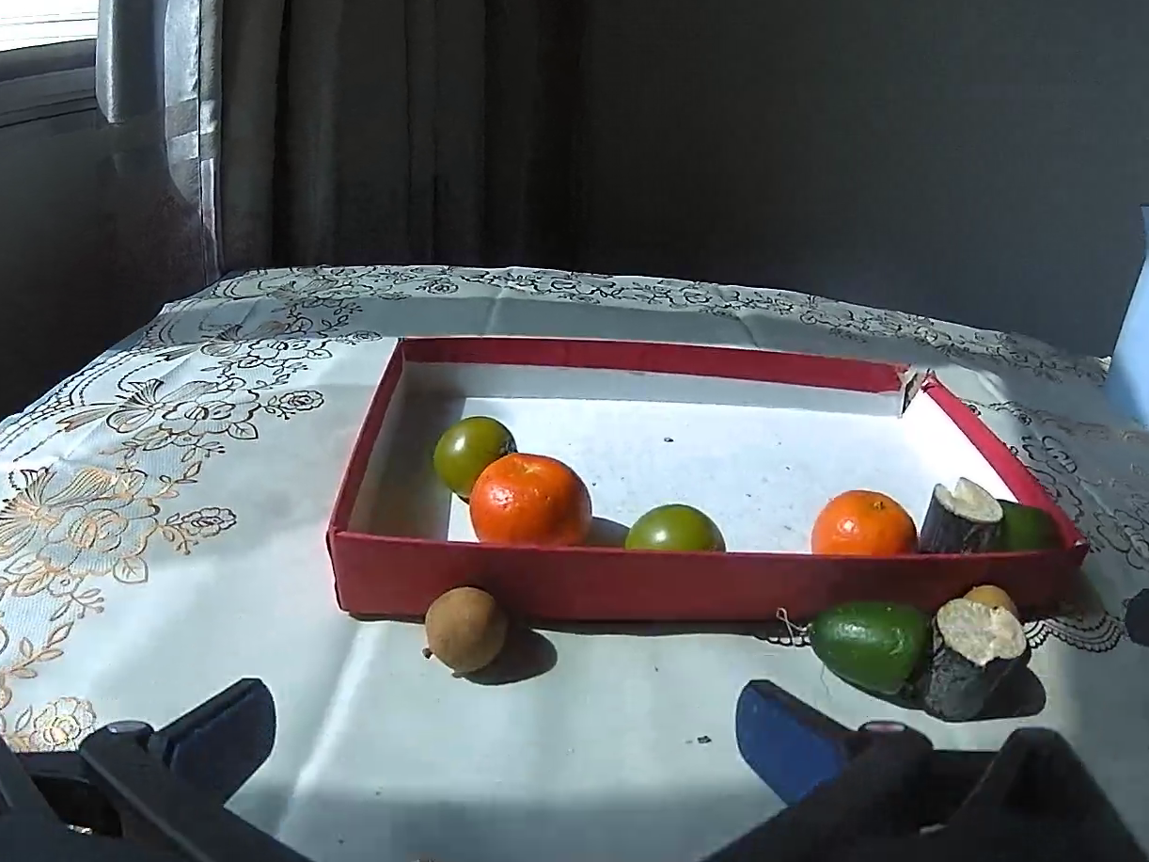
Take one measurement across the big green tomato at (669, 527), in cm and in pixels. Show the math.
Real span: about 3.0 cm
Opposite edges: (631, 527), (717, 527)
Span in pixels = 717 - 631 = 86 px
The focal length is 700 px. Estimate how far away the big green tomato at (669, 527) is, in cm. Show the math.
Distance = focal length * real span / span in pixels = 700 * 3.0 / 86 = 24.4 cm
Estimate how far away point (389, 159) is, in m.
0.794
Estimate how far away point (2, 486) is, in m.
0.297
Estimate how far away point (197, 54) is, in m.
0.542
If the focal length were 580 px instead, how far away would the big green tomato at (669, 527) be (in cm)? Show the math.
Distance = focal length * real span / span in pixels = 580 * 3.0 / 86 = 20.2 cm
